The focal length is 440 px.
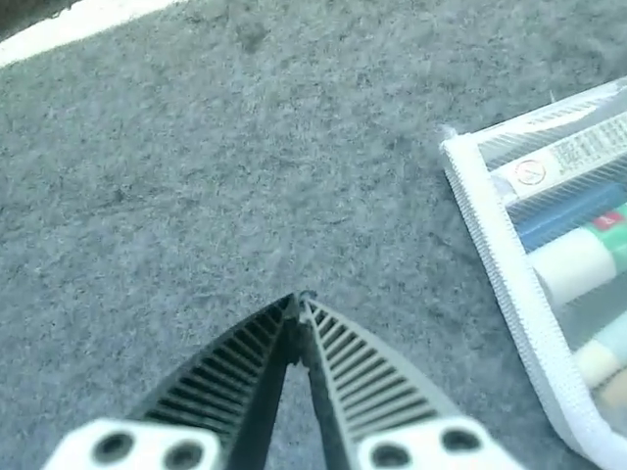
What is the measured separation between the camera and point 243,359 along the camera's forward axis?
10.0cm

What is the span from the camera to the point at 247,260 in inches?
7.79

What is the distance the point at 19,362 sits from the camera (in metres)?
0.220

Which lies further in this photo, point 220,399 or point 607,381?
point 607,381

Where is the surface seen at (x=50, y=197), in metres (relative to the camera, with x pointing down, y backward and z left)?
(-0.020, -0.246, 0.146)

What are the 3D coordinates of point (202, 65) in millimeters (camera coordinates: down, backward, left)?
(-91, -242, 61)

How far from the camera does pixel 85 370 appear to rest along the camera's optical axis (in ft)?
0.679

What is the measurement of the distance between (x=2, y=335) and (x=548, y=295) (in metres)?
0.255

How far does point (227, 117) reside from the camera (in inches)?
8.86

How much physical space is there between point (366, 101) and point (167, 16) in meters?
0.143

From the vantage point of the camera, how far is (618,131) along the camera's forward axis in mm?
165

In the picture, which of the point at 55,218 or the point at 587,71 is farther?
the point at 55,218

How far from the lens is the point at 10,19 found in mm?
313

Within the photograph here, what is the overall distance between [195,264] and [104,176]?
8.0 cm

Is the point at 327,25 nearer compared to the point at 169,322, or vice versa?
the point at 169,322

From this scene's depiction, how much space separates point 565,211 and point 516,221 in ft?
0.056

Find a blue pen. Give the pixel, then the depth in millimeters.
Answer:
(573,218), 161 millimeters

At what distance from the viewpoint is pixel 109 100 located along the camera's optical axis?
0.838 feet
